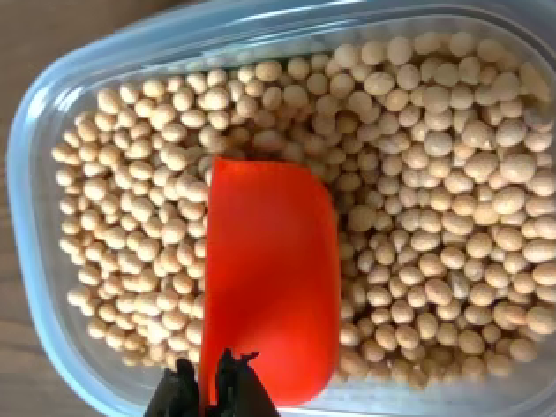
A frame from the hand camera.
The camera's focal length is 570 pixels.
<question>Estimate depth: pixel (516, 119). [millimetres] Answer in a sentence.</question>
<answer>The z-distance from the camera to pixel (516, 119) is 146 millimetres.</answer>
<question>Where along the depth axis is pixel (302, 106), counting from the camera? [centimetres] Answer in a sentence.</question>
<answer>The z-distance from the camera to pixel (302, 106) is 16.5 centimetres.</answer>
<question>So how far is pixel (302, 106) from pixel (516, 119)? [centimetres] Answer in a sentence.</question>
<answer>The distance separating pixel (302, 106) and pixel (516, 119) is roughly 5.4 centimetres.</answer>
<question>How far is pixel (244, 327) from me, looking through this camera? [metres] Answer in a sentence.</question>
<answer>The estimated depth of pixel (244, 327) from the camera is 0.119 metres.</answer>
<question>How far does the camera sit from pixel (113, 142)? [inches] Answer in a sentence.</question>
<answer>In camera coordinates, pixel (113, 142) has a depth of 6.9 inches.</answer>
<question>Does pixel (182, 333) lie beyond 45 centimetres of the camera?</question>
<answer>no</answer>
